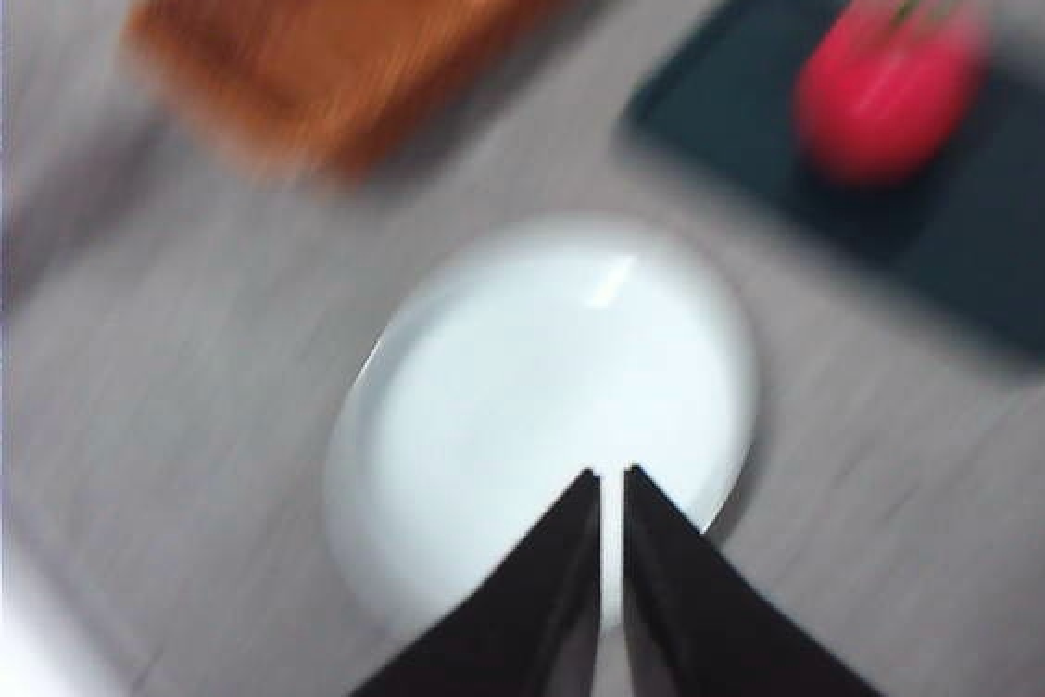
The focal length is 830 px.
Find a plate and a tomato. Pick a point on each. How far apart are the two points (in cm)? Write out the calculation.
Plate: pixel (540, 410), depth ≈ 39.6 cm
Tomato: pixel (888, 86), depth ≈ 38.0 cm
Offset in the image plane ≈ 21.9 cm
Depth offset = 39.6 - 38.0 = 1.6 cm
Distance = √(offset in the image plane² + depth offset²) = √(21.9² + 1.6²) = 22.0 cm
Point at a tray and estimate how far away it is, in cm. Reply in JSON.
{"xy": [1038, 223], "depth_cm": 40.9}
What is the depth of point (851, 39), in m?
0.396
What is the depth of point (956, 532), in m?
0.345
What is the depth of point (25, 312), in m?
0.480
